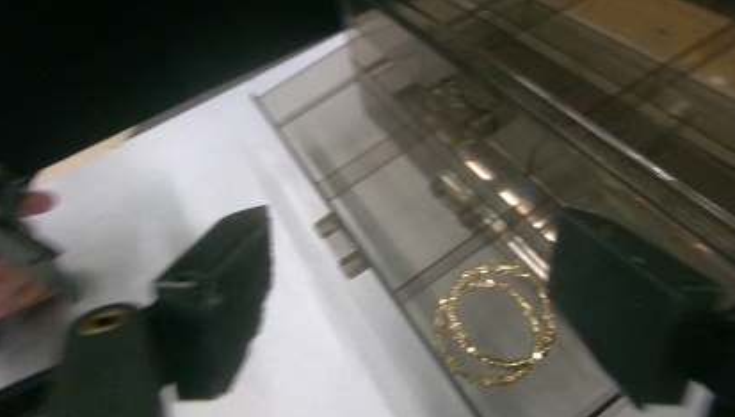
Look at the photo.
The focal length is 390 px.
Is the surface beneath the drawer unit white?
Yes, it is white.

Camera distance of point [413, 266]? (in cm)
21.9cm

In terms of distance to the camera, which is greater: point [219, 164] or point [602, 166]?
point [219, 164]

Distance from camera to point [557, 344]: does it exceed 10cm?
yes

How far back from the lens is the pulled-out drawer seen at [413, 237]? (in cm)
22.9cm

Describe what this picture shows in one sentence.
A dark gripper is in front of a clear drawer unit on a white surface, with an open drawer holding a gold chain and some shiny items.

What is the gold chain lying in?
The open clear drawer.

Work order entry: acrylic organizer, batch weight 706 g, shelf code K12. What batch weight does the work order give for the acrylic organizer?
The batch weight is 706 g.

